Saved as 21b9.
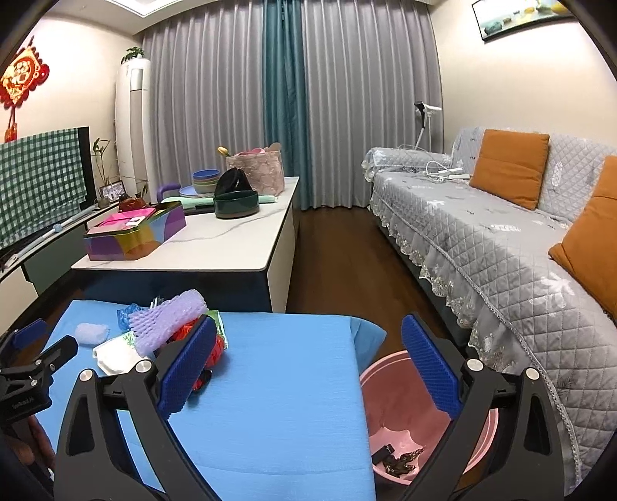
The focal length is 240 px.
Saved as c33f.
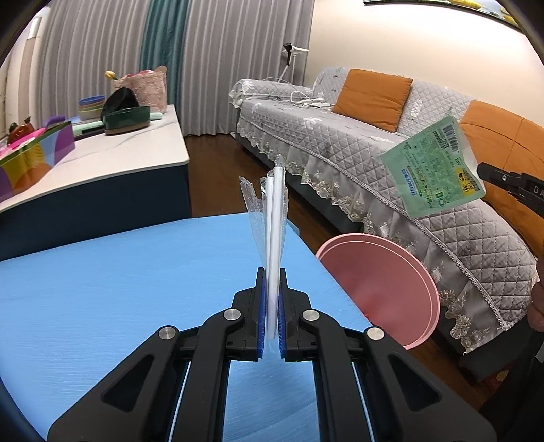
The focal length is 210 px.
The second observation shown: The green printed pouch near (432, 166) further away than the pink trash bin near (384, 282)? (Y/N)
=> N
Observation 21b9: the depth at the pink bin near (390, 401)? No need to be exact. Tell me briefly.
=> 39 cm, roughly.
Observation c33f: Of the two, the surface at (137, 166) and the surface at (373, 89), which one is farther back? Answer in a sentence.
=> The surface at (373, 89) is the farther one.
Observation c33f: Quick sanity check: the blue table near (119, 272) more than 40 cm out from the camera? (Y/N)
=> N
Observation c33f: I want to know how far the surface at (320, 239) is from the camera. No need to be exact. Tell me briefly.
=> Approximately 82 cm.
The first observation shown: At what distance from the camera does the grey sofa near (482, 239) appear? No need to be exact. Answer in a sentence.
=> Its depth is about 49 cm.
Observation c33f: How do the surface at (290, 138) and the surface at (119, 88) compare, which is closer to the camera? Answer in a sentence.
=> The nearer one is the surface at (119, 88).
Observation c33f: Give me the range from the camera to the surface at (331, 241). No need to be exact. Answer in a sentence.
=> It's about 36 cm away.
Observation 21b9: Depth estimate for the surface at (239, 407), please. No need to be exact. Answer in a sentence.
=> It's roughly 25 cm from the lens.
